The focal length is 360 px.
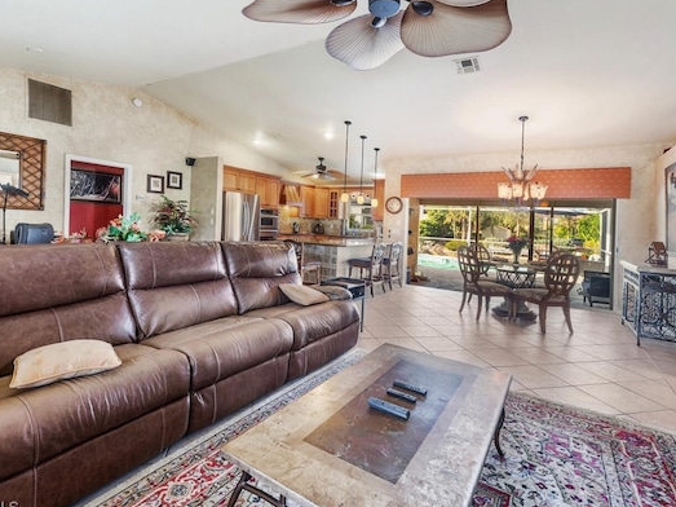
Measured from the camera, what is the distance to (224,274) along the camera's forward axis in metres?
2.94

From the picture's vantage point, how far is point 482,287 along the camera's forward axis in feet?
15.6

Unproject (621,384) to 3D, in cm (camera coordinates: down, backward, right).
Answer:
(103, -277, 223)

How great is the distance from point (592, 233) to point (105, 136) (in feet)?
29.3

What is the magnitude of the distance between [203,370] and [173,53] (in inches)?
148

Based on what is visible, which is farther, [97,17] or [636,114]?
[636,114]

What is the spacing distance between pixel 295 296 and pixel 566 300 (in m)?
3.24

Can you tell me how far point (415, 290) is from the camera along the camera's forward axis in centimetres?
680

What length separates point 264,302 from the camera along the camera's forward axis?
3068 mm

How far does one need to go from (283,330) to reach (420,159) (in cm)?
557

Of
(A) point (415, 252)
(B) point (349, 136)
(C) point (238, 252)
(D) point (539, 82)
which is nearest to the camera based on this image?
(C) point (238, 252)

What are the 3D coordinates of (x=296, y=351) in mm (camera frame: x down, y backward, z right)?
(703, -2586, -296)

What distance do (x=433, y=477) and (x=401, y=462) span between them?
0.38 feet

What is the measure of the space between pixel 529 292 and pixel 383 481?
3.91m

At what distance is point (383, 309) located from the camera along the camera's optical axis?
16.9 ft

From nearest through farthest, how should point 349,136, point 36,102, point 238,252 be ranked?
point 238,252
point 36,102
point 349,136

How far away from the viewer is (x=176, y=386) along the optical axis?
179cm

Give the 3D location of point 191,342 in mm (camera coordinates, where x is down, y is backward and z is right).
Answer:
(501, -2041, -828)

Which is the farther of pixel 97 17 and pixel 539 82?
pixel 539 82

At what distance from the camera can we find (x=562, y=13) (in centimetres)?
300

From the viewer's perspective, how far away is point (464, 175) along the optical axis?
256 inches

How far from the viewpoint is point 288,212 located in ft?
31.4
